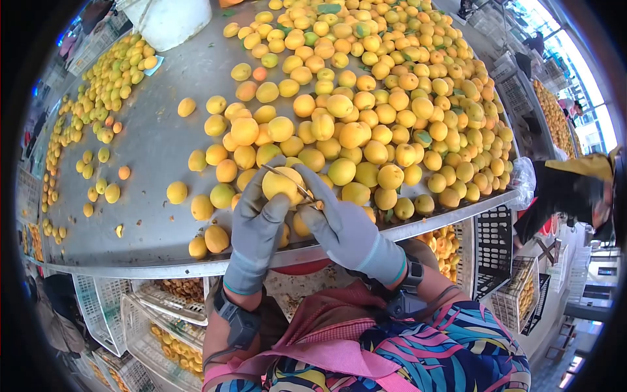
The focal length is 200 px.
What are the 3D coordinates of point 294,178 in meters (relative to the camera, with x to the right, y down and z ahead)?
(-0.030, -0.027, 0.217)

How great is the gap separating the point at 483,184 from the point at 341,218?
1.418 feet

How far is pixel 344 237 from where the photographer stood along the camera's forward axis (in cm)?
21.6

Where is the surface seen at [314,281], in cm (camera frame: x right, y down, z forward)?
(-3.0, 31.0, 75.1)

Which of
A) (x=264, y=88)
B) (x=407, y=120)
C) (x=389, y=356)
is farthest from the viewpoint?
(x=407, y=120)

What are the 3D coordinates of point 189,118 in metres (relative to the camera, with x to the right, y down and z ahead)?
(-0.302, -0.193, 0.355)

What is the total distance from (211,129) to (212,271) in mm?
268

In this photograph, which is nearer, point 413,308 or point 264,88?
point 413,308

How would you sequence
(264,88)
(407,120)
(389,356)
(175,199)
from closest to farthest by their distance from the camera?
(389,356) < (175,199) < (264,88) < (407,120)

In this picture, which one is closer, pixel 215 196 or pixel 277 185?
pixel 277 185

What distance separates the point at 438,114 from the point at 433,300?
1.266ft

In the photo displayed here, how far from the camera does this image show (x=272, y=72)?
0.415 metres

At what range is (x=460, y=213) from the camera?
373 millimetres

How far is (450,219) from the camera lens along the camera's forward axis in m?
0.366

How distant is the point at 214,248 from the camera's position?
315mm

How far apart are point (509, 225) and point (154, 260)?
129.6cm

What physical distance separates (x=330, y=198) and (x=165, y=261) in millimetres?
391

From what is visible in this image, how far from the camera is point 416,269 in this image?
247mm

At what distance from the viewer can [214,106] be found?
0.338 meters

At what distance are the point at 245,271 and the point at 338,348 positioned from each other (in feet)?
0.521

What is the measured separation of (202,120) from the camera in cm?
36.2

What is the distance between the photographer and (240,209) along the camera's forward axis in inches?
9.02

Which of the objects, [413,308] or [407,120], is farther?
[407,120]
